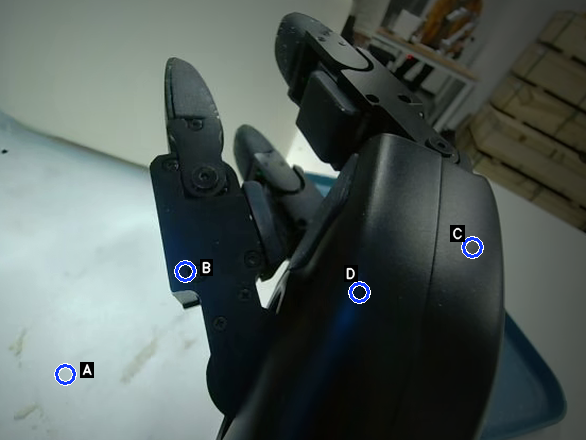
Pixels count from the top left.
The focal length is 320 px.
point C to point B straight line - 0.059 m
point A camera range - 0.138 m
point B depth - 0.071 m
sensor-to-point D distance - 0.053 m
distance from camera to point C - 0.063 m
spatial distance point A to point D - 0.152 m
